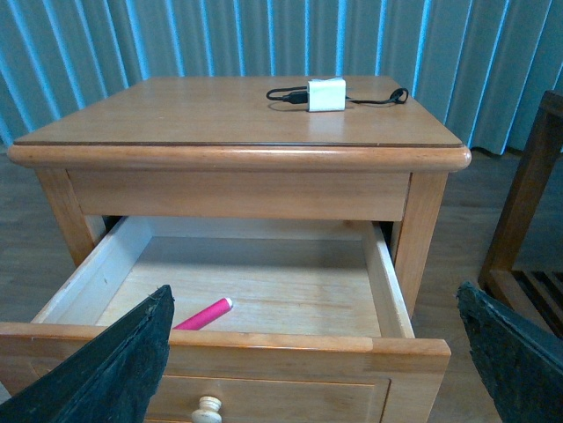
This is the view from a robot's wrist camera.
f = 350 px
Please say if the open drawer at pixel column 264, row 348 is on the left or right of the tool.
That's left.

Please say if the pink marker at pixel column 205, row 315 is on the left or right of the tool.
That's left.

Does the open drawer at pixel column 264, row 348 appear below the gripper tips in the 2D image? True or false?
True.

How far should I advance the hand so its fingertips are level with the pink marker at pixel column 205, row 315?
About 8.7 in, forward only.

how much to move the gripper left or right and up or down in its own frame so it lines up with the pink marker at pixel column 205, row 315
You'd move 3.9 in to the left and 9.3 in down.

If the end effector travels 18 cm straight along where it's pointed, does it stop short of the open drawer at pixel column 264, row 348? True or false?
False.

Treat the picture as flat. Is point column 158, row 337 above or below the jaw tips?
Point column 158, row 337 appears below the jaw tips in the picture.

